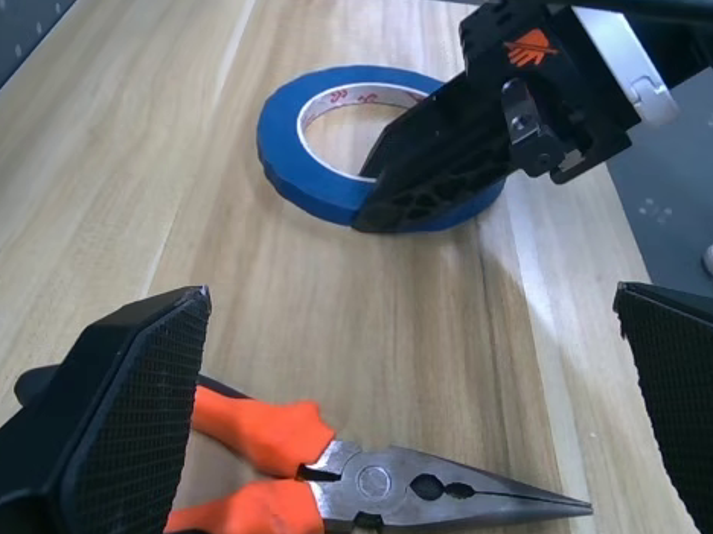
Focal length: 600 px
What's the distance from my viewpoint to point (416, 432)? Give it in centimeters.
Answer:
18.1 cm
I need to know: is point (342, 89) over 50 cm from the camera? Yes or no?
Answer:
no
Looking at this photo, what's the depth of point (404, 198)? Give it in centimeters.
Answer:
21.4 cm
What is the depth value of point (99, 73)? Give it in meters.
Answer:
0.296 m
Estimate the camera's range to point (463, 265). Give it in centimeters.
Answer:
22.9 cm
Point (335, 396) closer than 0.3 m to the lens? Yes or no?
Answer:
yes
